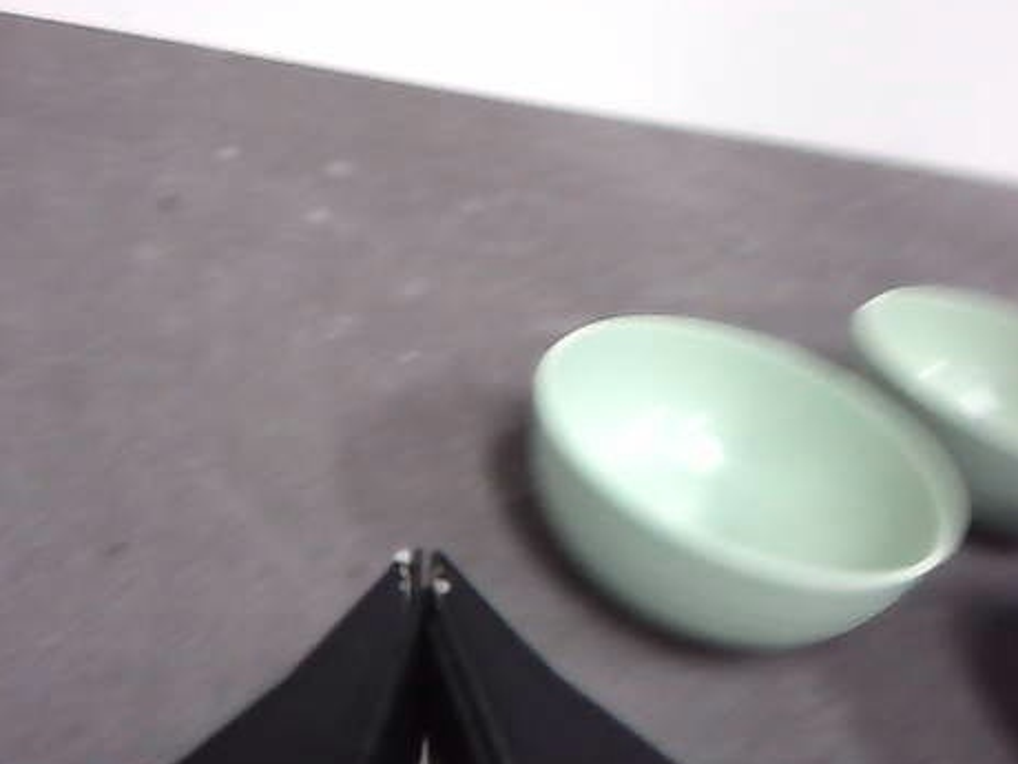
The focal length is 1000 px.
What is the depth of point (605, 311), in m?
0.51
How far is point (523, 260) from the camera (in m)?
0.54
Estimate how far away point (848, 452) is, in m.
0.37
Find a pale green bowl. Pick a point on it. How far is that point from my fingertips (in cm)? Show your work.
Where the fingertips would meet: at (420, 587), depth ~ 13.3 cm
Pale green bowl: at (731, 483), depth ~ 38.1 cm
Ahead = object depth - fingertip depth = 38.1 - 13.3 = 24.8 cm
Right of the fingertips ~ 11.7 cm
Down from the fingertips ~ 1.1 cm
Distance = sqrt(ahead**2 + right**2 + down**2) = sqrt(24.8**2 + 11.7**2 + 1.1**2) = 27.4 cm
